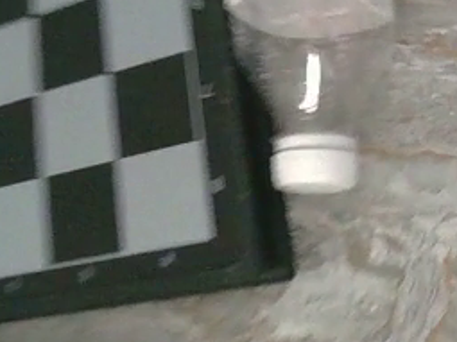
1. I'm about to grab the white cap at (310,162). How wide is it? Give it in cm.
3.2 cm.
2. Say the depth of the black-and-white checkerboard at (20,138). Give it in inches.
12.7 in.
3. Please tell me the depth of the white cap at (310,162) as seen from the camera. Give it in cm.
26.0 cm.
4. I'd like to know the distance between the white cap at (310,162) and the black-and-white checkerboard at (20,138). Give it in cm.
14.3 cm.
